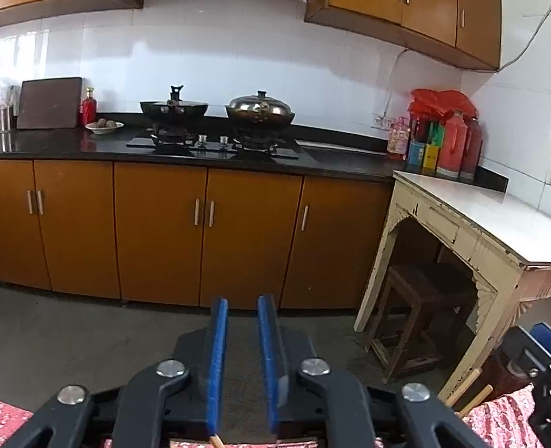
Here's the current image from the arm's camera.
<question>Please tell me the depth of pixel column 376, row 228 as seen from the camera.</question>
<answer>143 cm.</answer>
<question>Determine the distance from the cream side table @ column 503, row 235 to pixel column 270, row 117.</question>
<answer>102 cm.</answer>
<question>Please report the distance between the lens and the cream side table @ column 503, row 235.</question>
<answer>73 cm.</answer>
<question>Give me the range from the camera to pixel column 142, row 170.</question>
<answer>116 cm.</answer>
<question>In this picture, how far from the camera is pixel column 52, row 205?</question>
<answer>114 cm.</answer>
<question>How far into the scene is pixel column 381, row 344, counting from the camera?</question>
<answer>136 cm.</answer>
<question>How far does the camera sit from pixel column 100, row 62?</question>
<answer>142 cm.</answer>
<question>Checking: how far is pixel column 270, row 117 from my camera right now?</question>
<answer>135 cm.</answer>
